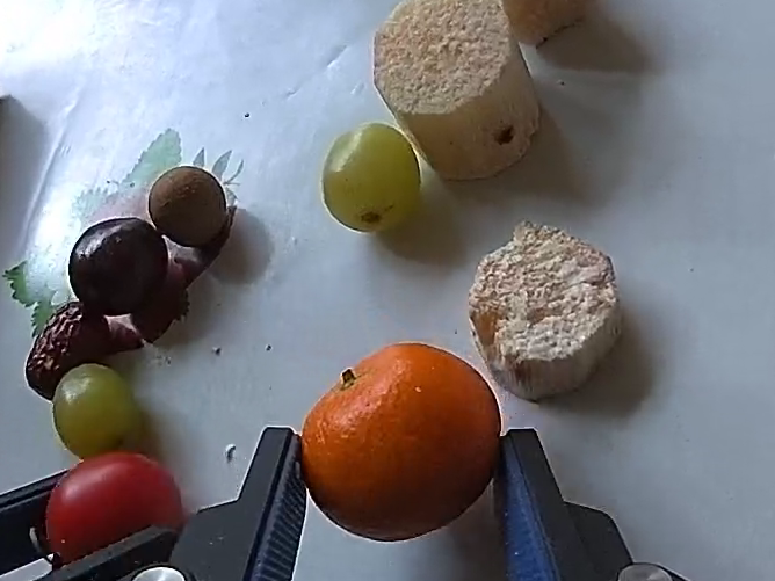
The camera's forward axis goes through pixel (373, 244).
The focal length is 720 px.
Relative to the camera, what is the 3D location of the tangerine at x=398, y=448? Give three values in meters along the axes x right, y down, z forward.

(0.000, 0.028, 0.109)

